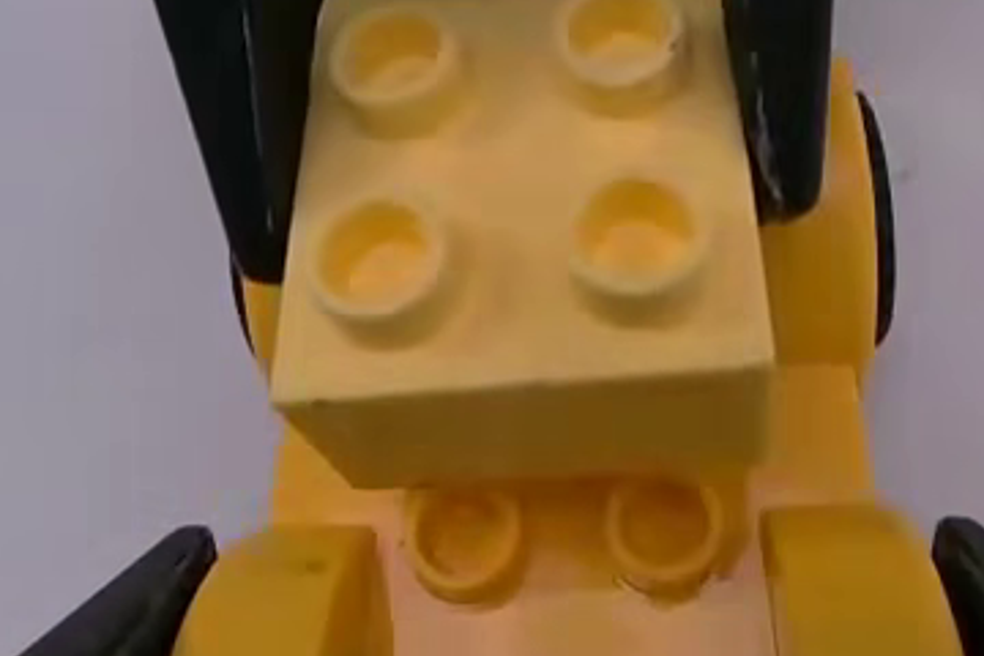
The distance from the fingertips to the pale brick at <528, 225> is 3.8 cm.
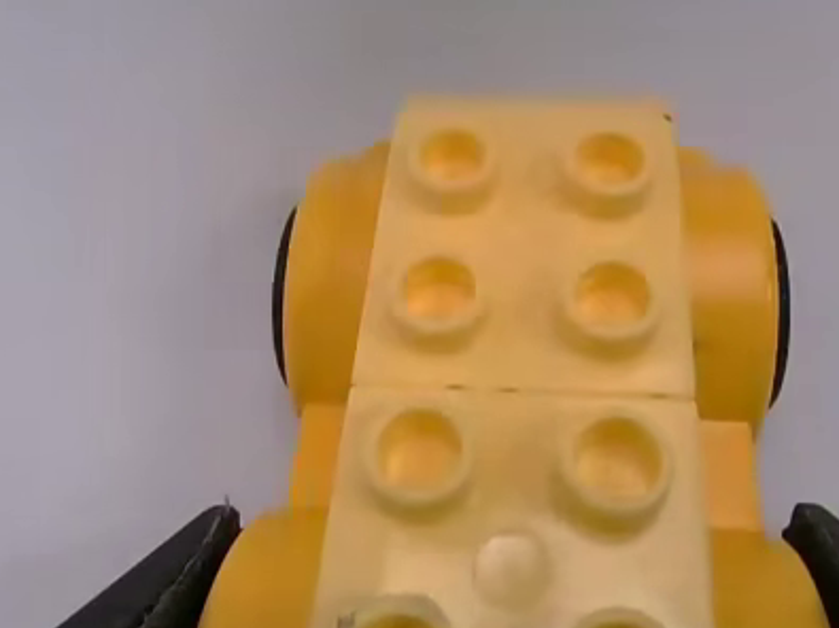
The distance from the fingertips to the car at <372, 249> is 3.8 cm.
